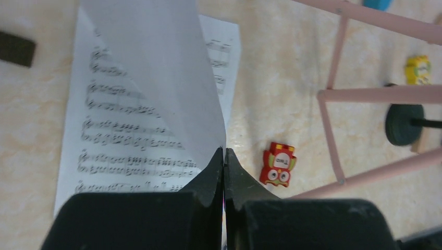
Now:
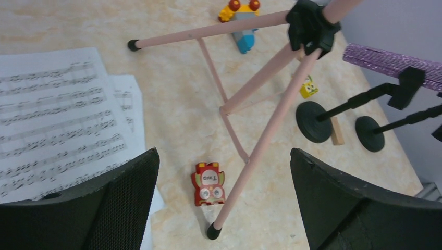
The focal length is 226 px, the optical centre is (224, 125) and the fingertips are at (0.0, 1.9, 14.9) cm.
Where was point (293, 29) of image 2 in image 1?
out of view
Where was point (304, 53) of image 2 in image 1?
out of view
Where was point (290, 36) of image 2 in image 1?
out of view
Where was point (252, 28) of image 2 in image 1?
out of view
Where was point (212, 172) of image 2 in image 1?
[286, 156]
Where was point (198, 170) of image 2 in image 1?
[273, 149]
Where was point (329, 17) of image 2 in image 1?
out of view
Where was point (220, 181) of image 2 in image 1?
[290, 166]
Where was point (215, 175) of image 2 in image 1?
[287, 160]
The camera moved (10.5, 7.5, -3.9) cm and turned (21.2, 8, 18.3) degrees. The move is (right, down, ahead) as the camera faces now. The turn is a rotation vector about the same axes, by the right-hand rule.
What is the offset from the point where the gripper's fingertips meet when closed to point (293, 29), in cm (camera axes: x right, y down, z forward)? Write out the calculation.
Match in image 1: out of view, so can't triangulate
Estimated depth ≈ 21.9 cm
Right of the camera = (x − centre x) × depth ÷ focal length = (293 − 224) × 21.9 ÷ 226 = 6.7 cm
Down from the camera = (y − centre y) × depth ÷ focal length = (29 − 125) × 21.9 ÷ 226 = -9.3 cm
From the fingertips = (right, down, depth) − fingertips = (6.7, -9.3, 21.9) − (0.0, 1.9, 14.9) = (6.7, -11.2, 7.0) cm
Between the fingers? no
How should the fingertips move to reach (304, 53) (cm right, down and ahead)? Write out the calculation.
Match in image 1: out of view, so can't triangulate
Estimated depth ≈ 23.2 cm
Right of the camera = (x − centre x) × depth ÷ focal length = (304 − 224) × 23.2 ÷ 226 = 8.2 cm
Down from the camera = (y − centre y) × depth ÷ focal length = (53 − 125) × 23.2 ÷ 226 = -7.4 cm
From the fingertips = (right, down, depth) − fingertips = (8.2, -7.4, 23.2) − (0.0, 1.9, 14.9) = (8.2, -9.3, 8.3) cm
Between the fingers? no
